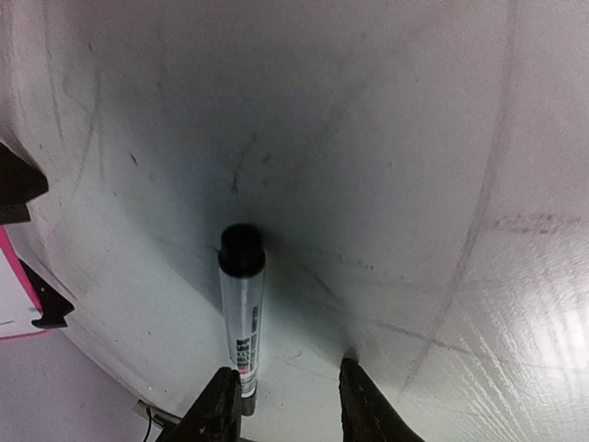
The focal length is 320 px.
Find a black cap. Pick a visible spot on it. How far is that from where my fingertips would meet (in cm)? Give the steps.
Where the fingertips would meet: at (294, 380), depth ≈ 9.4 cm
Black cap: at (242, 255), depth ≈ 7.0 cm
Forward = object depth − fingertip depth = 7.0 − 9.4 = -2.4 cm
Right of the fingertips ≈ -1.2 cm
Down from the fingertips ≈ -4.4 cm
Straight-line distance = √(forward² + right² + down²) = √((-2.4)² + (-1.2)² + (-4.4)²) = 5.2 cm
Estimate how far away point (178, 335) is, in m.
0.152
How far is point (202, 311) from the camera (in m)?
0.119
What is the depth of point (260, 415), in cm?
19.6
